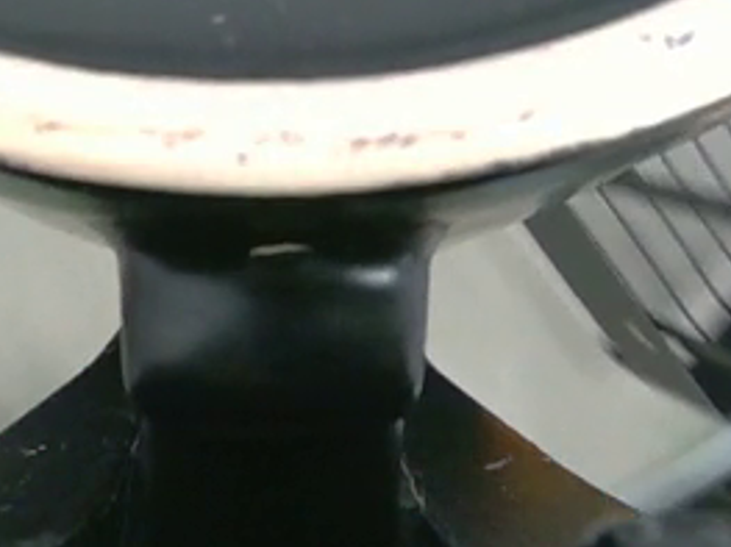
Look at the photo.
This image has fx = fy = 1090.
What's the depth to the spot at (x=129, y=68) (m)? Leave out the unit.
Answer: 0.06
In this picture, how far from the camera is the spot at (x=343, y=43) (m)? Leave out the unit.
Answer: 0.06
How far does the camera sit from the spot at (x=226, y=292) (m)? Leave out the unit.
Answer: 0.08
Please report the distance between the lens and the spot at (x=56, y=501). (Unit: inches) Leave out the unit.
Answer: 3
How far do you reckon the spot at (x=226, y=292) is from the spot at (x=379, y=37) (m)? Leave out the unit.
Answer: 0.03
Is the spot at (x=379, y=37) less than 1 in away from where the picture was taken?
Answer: no
